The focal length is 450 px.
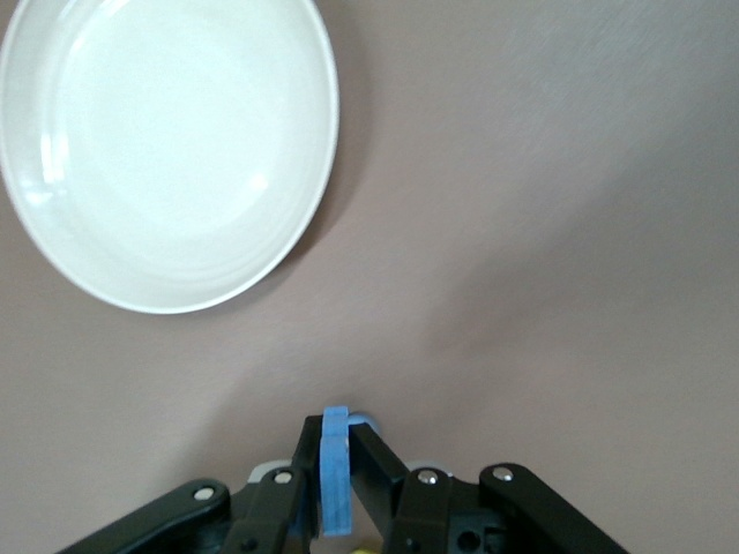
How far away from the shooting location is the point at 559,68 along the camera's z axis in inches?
8.06

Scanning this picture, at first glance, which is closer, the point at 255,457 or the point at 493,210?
the point at 493,210

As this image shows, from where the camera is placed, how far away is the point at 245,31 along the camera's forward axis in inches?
9.07

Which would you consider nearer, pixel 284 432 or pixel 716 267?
pixel 716 267

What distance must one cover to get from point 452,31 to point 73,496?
0.36 meters

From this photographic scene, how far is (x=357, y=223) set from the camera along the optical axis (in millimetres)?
234

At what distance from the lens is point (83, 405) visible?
0.29 meters

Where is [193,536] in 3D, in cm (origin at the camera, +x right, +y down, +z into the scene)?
(-4.1, 5.9, 10.2)

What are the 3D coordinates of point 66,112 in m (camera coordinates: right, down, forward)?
(-0.178, -0.097, 0.258)

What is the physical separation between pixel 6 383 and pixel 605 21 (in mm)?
409

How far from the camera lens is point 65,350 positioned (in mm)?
284

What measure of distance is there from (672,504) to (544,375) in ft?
0.28

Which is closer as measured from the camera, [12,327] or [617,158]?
[617,158]

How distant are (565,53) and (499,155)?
0.05 metres

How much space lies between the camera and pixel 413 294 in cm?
23.1

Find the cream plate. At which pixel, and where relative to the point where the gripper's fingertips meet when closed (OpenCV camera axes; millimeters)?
[162, 150], offset (-108, -132, 86)

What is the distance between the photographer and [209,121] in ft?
0.79

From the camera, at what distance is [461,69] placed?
0.21m

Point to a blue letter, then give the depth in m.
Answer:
[335, 479], 0.128 m
